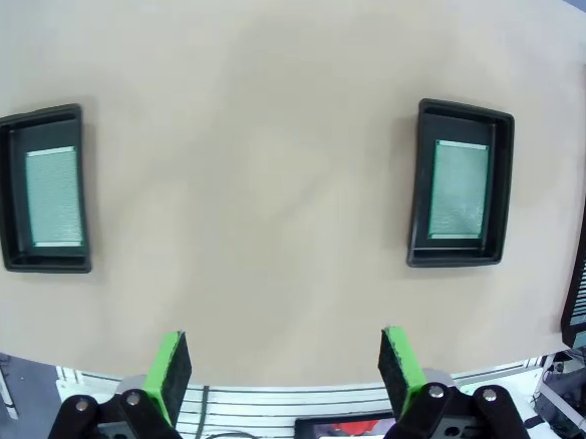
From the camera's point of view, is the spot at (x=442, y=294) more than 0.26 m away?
Yes.

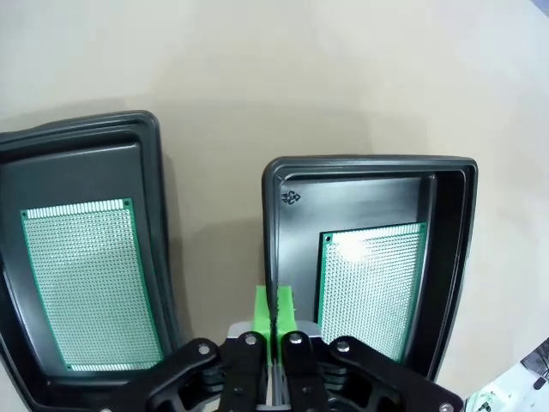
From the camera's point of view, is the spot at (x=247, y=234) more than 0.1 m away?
Yes.

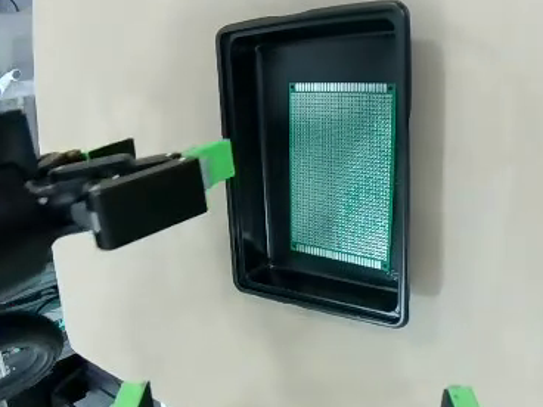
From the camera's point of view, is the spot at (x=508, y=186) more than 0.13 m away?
Yes.

